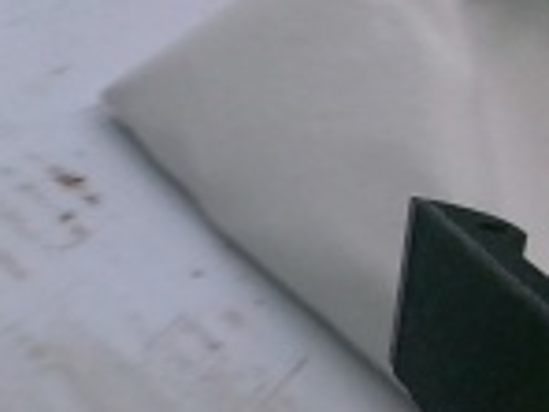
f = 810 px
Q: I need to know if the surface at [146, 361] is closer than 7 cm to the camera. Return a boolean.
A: False
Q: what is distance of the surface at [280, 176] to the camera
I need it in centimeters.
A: 21.1 cm.
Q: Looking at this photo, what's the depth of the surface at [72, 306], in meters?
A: 0.181 m.
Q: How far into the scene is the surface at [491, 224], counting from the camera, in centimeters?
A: 10.9 cm.
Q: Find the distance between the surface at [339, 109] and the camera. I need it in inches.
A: 8.5 in.
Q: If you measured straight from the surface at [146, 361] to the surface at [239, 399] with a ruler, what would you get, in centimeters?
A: 2.2 cm.
